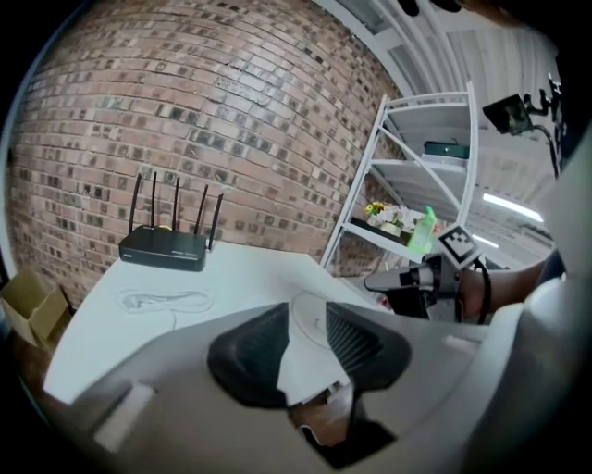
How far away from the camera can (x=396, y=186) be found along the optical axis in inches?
35.89

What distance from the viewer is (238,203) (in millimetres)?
557

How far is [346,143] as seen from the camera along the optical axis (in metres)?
0.693

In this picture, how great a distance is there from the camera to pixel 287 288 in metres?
0.446

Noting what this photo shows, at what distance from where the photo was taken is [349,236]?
978 millimetres

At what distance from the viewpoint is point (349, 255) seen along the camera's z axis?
3.498 ft

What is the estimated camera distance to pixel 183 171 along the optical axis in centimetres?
40.7

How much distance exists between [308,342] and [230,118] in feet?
2.502

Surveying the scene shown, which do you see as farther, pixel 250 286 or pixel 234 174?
pixel 234 174

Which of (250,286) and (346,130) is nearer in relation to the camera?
(250,286)

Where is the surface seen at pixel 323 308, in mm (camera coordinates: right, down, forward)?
(72, 230, 406)

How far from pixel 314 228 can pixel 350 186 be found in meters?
0.352

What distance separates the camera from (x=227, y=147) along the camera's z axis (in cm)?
45.4

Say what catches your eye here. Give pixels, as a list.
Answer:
- black router (165, 247)

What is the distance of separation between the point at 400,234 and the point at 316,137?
2.276ft

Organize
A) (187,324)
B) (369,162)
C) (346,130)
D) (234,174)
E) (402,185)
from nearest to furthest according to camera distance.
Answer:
(187,324), (234,174), (346,130), (369,162), (402,185)

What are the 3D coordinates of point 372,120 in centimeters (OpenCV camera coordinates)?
(47.7, -76.4, 70.8)

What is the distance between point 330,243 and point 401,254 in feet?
1.372
